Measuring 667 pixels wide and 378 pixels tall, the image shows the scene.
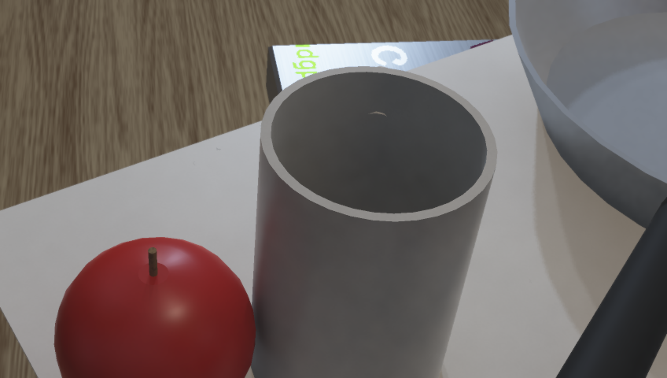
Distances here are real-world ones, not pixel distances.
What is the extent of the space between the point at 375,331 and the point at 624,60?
0.269 metres

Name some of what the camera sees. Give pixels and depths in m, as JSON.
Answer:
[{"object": "mug", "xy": [357, 261], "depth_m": 0.272}]

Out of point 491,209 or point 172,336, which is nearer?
point 172,336

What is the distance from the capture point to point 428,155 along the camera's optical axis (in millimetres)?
323

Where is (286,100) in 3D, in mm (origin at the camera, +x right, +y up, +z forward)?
(-14, 26, 296)

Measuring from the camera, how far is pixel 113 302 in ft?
0.956

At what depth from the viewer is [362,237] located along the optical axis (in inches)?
10.46

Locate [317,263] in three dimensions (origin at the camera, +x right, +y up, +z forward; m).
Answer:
(-0.005, -0.021, 0.278)

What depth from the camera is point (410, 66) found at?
0.489 metres

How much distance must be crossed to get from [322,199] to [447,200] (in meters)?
0.072

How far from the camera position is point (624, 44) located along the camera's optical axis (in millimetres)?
510

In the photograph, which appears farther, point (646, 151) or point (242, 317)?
point (646, 151)

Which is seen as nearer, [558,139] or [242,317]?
[242,317]

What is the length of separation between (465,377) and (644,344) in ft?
0.256

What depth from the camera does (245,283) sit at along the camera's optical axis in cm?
37.5

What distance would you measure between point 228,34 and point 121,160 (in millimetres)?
386

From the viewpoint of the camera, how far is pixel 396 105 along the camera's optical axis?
1.038 ft

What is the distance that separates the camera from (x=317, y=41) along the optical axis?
1818 mm
